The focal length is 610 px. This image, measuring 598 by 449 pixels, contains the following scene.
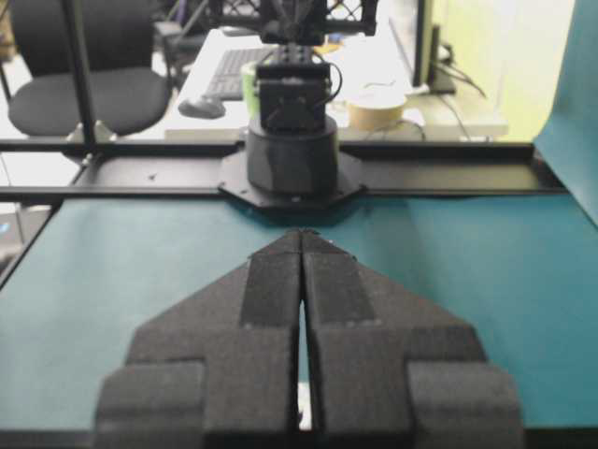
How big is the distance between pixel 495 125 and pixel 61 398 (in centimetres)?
78.5

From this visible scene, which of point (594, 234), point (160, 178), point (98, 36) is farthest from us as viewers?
point (98, 36)

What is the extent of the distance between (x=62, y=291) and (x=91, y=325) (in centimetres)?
5.7

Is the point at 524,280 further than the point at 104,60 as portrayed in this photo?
No

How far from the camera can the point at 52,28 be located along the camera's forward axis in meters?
1.805

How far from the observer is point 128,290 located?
50.1 cm

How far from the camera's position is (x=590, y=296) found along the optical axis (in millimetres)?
479

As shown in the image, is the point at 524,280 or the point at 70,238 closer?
the point at 524,280

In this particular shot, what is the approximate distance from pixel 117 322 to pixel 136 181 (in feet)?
0.854

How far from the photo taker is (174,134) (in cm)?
92.9

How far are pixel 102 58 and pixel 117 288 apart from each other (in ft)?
4.957

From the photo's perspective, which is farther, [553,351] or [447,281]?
[447,281]

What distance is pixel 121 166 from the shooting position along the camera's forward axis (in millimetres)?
725

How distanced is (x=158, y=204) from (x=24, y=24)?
4.721 feet

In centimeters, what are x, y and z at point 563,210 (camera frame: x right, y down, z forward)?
(26.7, -2.2, 60.4)

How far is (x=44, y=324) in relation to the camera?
1.517ft

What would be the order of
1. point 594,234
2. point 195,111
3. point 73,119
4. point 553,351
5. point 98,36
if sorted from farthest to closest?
point 98,36 → point 73,119 → point 195,111 → point 594,234 → point 553,351

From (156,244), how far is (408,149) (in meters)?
0.330

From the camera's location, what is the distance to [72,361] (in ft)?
1.403

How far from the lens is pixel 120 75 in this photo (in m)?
1.855

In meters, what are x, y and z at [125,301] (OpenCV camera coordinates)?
(-0.136, 0.055, 0.487)

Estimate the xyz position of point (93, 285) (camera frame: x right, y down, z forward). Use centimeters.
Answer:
(-16.8, 4.4, 50.6)

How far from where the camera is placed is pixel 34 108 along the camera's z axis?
1.662 meters
